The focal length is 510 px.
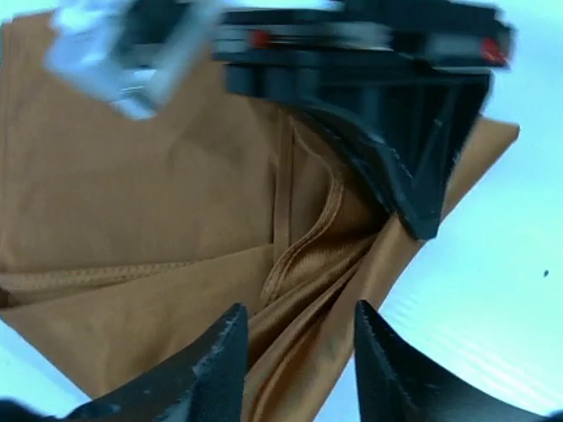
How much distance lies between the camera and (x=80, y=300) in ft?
0.850

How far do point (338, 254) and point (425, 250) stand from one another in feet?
0.149

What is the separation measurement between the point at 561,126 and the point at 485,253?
8.7 centimetres

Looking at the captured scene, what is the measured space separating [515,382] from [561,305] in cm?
4.5

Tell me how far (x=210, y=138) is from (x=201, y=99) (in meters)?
0.025

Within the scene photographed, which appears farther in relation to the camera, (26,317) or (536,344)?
(26,317)

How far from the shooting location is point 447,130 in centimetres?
21.8

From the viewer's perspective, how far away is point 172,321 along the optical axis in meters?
0.255

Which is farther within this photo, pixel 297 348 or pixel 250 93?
pixel 297 348

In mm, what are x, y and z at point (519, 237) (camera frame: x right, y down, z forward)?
(123, 14, 258)

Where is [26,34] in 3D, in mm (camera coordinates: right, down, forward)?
(-156, -108, 326)

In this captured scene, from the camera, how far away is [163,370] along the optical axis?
96 millimetres

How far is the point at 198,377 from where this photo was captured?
91 millimetres

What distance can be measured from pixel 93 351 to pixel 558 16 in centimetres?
32.1

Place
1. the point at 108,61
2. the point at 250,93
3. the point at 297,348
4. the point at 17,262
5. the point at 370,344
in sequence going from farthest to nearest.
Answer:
the point at 17,262 > the point at 297,348 > the point at 250,93 > the point at 108,61 > the point at 370,344

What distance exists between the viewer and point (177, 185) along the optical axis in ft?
0.933

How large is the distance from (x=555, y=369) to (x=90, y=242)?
244 millimetres

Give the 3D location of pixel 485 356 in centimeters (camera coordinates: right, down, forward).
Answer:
(9.9, 7.0, 23.8)

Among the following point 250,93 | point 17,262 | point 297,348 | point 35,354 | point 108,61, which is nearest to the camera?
point 108,61

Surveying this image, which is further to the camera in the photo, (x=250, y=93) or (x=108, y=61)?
(x=250, y=93)

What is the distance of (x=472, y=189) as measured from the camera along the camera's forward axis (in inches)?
10.58

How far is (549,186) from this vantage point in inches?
10.47

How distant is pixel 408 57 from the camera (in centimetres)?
17.7
